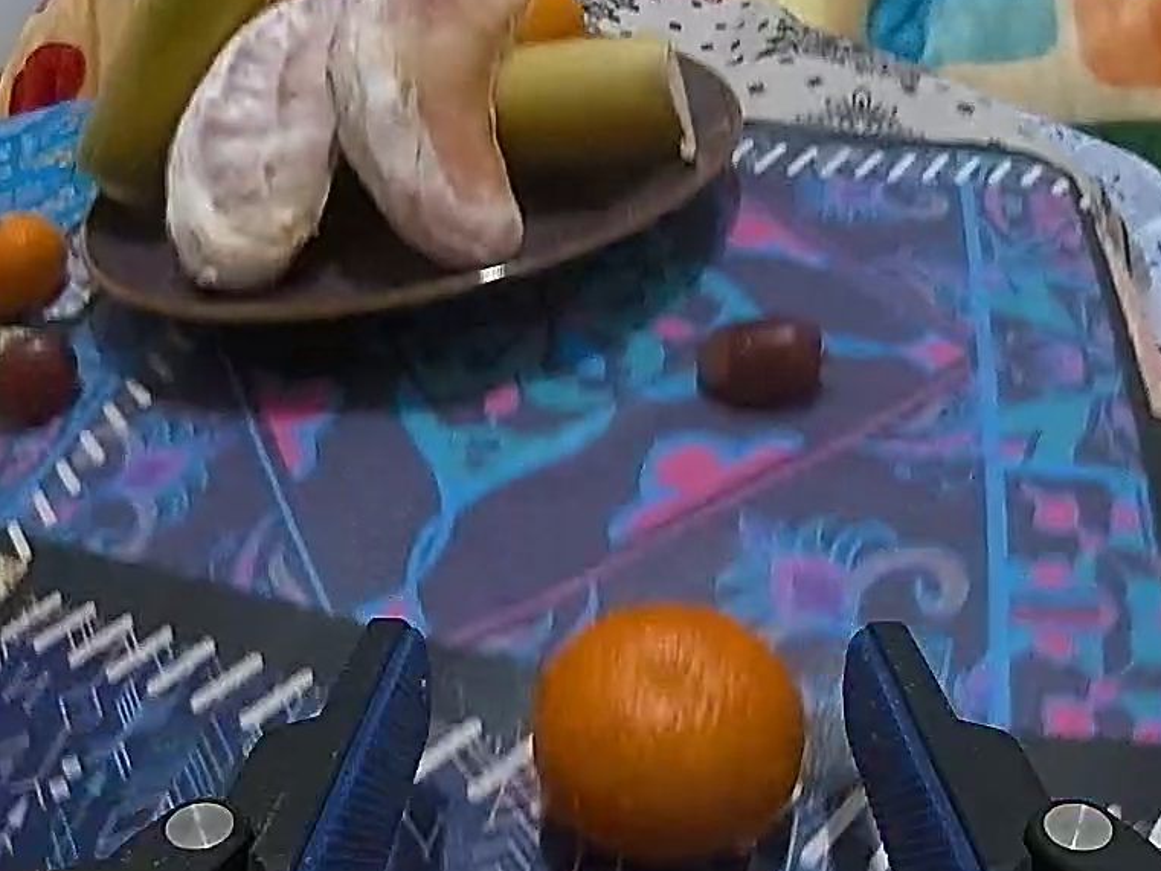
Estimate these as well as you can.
Quick check: the red fruit wider than 60 mm? Return a boolean. False
